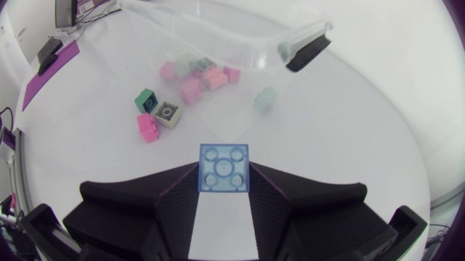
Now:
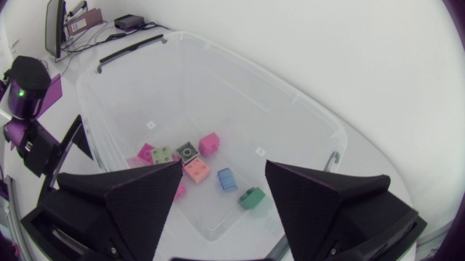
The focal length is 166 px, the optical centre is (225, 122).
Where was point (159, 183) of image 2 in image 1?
on the gripper
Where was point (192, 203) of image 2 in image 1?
[209, 106]
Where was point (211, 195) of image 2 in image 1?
[227, 100]
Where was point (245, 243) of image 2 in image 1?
[263, 146]
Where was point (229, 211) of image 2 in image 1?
[245, 114]
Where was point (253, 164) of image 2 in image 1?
[265, 79]
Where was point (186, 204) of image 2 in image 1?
[202, 108]
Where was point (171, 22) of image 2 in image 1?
out of view
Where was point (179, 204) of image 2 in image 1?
[196, 107]
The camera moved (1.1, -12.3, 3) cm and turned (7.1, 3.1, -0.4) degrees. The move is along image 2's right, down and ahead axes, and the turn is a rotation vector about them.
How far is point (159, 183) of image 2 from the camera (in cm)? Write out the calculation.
Match in image 1: it moves with the camera, so can't triangulate
Depth by eye ~ 7.5 cm
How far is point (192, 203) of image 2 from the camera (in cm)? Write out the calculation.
Match in image 1: (209, 106)
Lens distortion: too large to triangulate
Depth by eye ~ 24.0 cm
